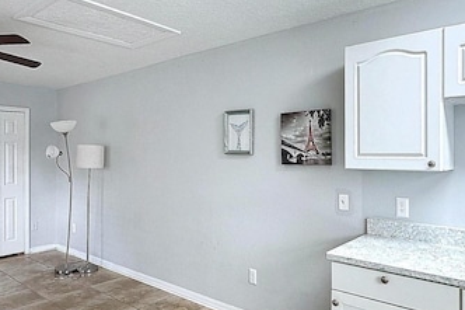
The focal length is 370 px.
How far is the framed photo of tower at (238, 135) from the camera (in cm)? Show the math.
Endpoints: (238, 109), (238, 155)
True span ≈ 38.9 cm
Apparent span = 155 − 109 = 46 px
Distance from the camera = focal length × true span / apparent span = 370 × 38.9 / 46 = 312.9 cm
